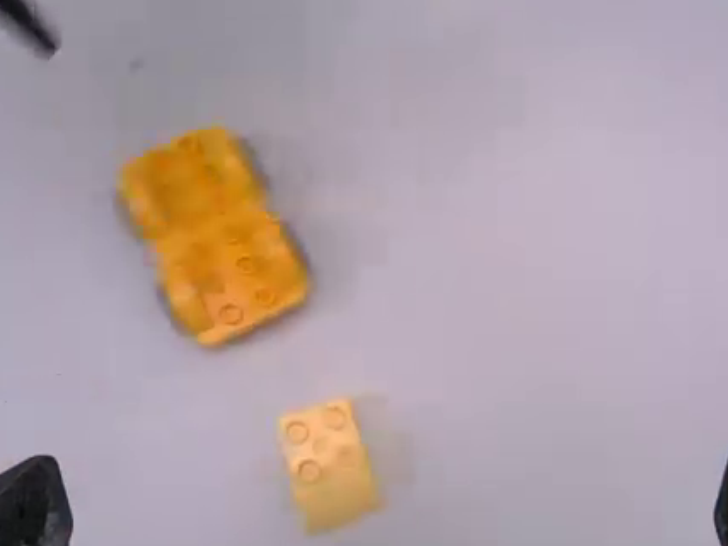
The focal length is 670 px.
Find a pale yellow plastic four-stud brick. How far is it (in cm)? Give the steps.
Location: (333, 487)
Edges: (310, 409), (344, 523)
Size in pixels = sqrt((344 - 310)^2 + (523 - 409)^2) = 119 px
Real size ≈ 5.0 cm
Distance from the camera = focal length * real size / size in pixels = 670 * 5.0 / 119 = 28.2 cm
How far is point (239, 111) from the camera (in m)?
0.337
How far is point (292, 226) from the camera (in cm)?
32.0
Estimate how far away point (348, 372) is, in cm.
30.0
